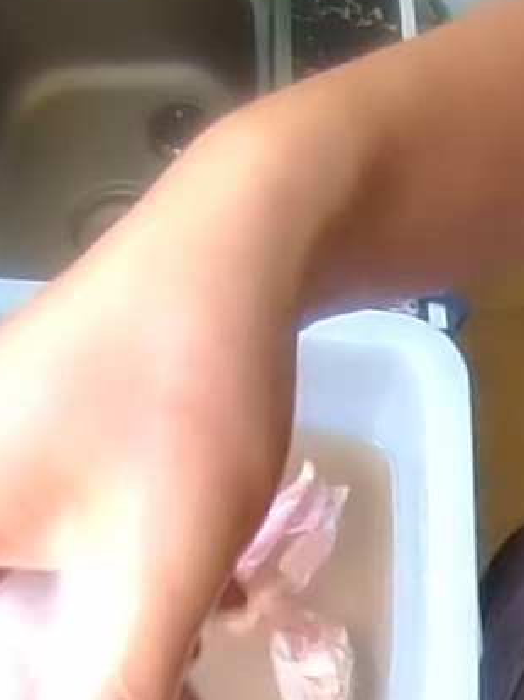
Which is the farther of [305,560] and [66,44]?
[66,44]

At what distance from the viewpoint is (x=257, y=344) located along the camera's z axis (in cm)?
18.8

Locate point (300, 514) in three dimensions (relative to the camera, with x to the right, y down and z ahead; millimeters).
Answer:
(21, 93, 581)

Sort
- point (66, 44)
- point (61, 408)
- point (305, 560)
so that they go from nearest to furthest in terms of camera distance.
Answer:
point (61, 408) < point (305, 560) < point (66, 44)

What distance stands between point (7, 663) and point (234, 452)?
0.195ft

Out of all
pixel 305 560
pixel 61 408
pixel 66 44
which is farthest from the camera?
pixel 66 44

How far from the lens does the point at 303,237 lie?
19.7 cm

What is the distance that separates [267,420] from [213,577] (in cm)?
2.9

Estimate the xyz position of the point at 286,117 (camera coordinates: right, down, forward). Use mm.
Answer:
(5, -49, 209)

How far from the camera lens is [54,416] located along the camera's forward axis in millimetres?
178

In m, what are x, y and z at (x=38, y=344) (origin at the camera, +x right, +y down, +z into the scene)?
(-0.040, -0.001, 0.181)

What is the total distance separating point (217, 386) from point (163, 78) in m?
0.856

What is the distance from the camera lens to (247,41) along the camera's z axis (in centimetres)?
97.6

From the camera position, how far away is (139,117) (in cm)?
99.4

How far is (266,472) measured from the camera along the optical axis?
0.187 meters

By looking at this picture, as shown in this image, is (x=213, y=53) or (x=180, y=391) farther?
(x=213, y=53)

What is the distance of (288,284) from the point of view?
7.60 inches

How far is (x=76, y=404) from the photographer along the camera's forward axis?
178 mm

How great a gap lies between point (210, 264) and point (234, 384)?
0.023 metres

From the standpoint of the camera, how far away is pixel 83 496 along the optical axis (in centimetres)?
17.9

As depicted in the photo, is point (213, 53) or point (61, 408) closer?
point (61, 408)

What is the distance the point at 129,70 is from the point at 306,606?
0.592m

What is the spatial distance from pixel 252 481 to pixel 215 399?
0.053 feet
